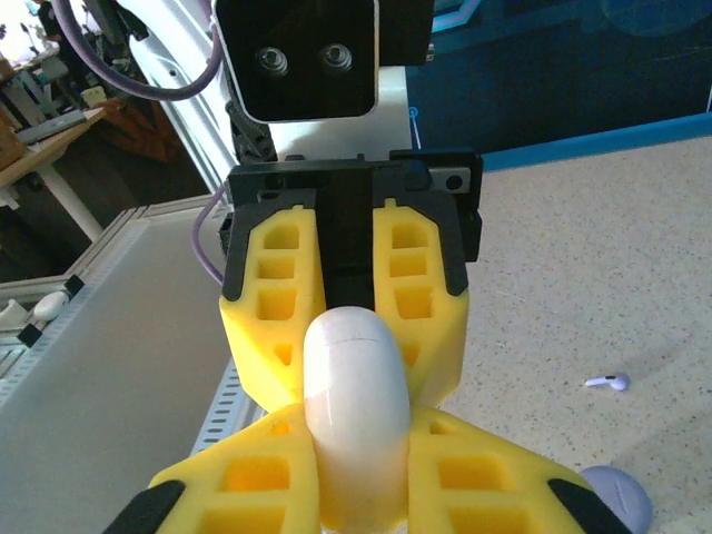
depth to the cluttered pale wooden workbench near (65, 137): 1.77 metres.
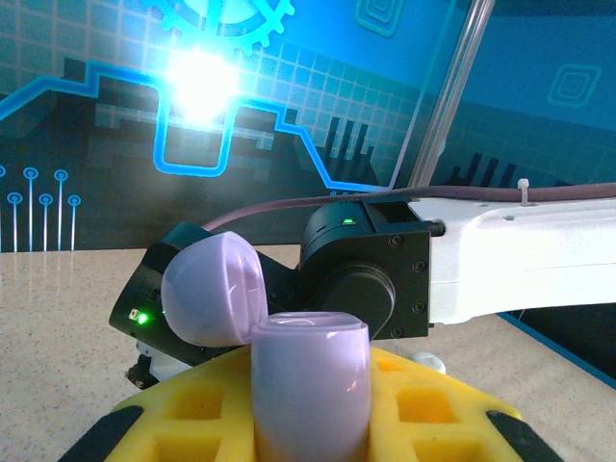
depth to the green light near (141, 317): 0.19 metres.
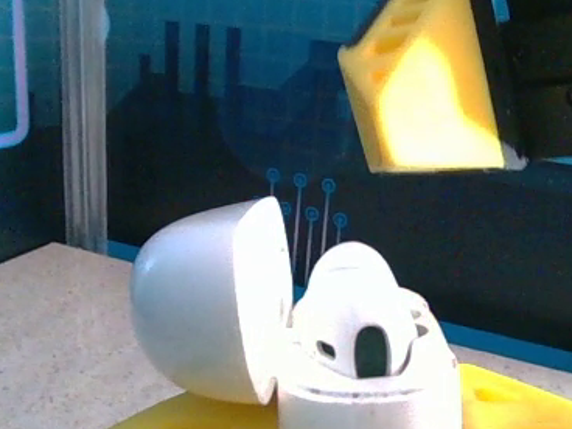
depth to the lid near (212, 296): 0.06 metres.
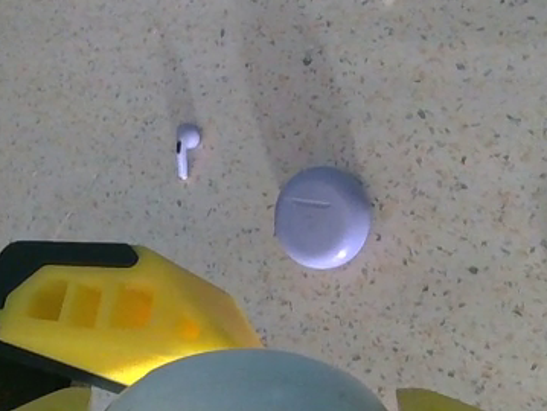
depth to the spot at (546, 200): 0.25 metres.
